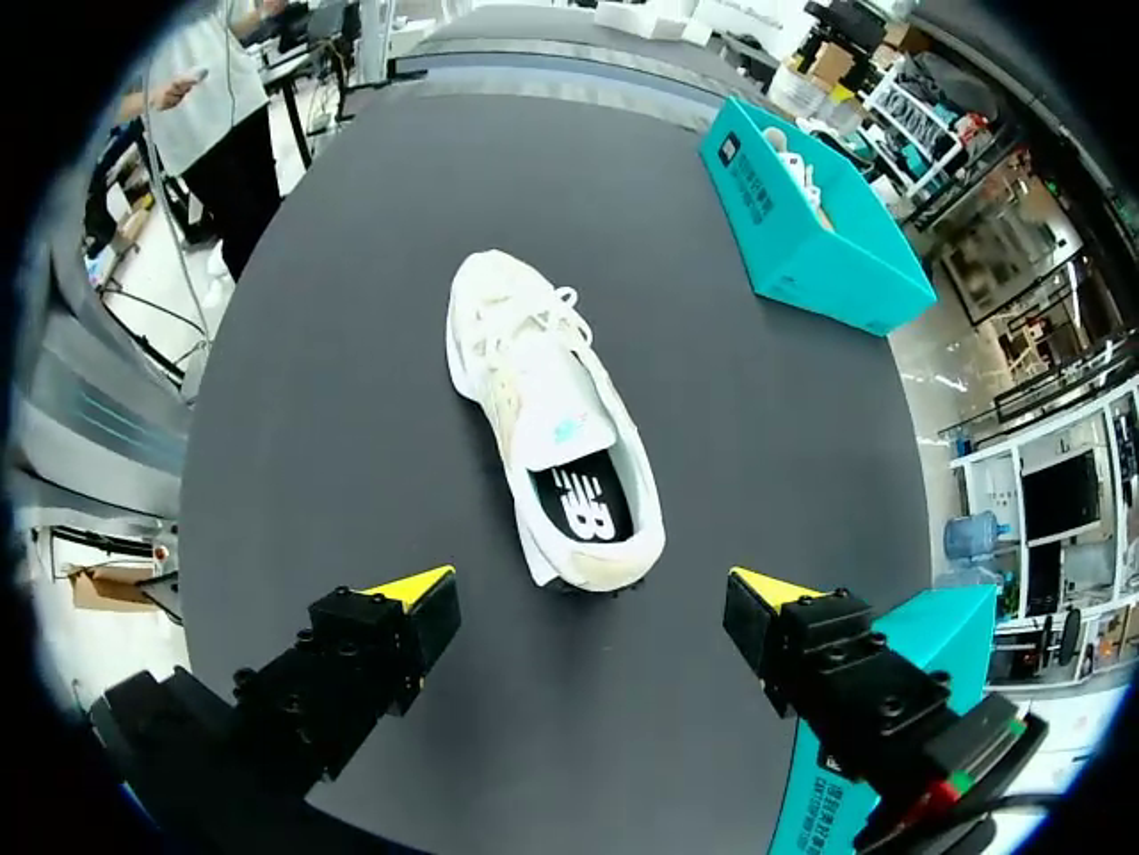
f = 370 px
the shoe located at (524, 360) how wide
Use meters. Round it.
0.08 m
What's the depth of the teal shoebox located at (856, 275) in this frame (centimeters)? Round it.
35 cm
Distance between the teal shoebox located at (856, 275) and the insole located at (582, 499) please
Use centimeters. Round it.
43 cm
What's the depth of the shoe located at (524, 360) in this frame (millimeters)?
228 mm
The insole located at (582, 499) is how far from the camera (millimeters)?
224 mm
